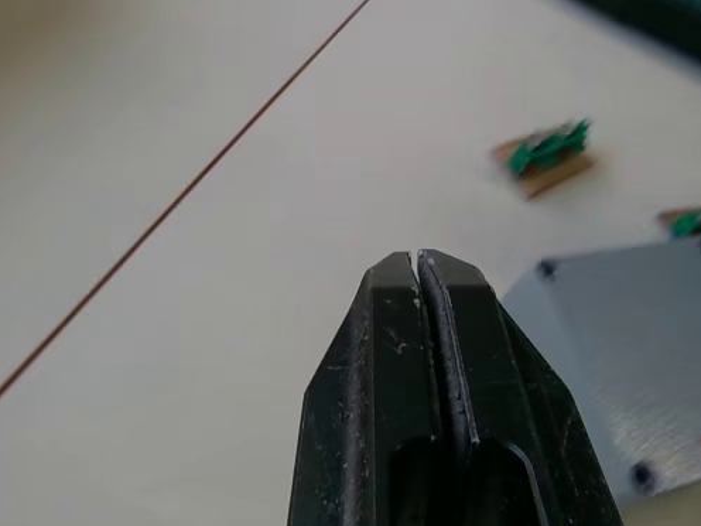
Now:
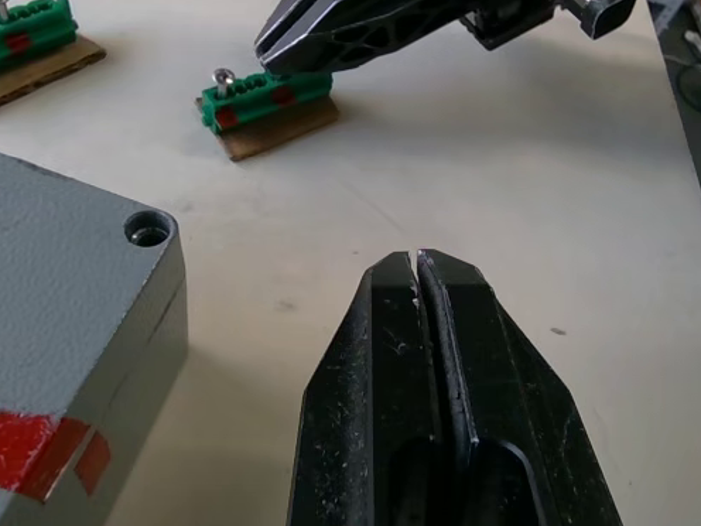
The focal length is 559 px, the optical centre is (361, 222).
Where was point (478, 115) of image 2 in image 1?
out of view
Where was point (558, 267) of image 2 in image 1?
out of view
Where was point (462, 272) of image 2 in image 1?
on the gripper
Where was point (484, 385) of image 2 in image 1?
on the gripper
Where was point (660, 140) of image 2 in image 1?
out of view
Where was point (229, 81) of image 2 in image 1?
out of view
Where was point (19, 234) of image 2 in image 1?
out of view
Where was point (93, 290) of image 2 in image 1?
out of view
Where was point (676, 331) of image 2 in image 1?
out of view
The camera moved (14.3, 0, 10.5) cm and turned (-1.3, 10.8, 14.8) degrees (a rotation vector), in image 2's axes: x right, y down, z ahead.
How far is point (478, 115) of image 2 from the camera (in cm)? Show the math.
Match in image 1: out of view, so can't triangulate
Estimated depth ≈ 22.0 cm
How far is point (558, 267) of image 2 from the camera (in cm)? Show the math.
Match in image 1: out of view, so can't triangulate
Estimated depth ≈ 18.5 cm
